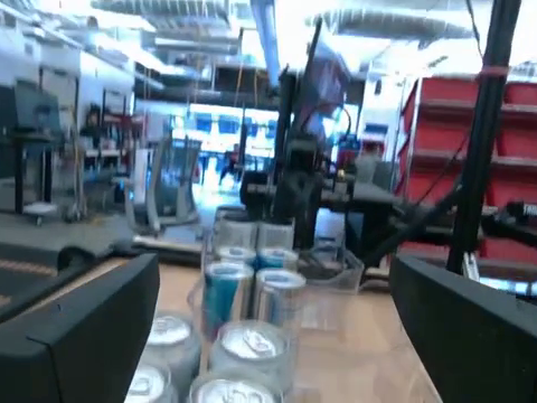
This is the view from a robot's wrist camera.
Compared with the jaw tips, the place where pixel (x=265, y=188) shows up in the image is higher.
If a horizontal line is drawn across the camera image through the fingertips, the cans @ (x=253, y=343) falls below it.
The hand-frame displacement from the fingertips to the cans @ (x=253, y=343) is 0.8 centimeters to the left, 13.4 centimeters down and 12.2 centimeters forward.
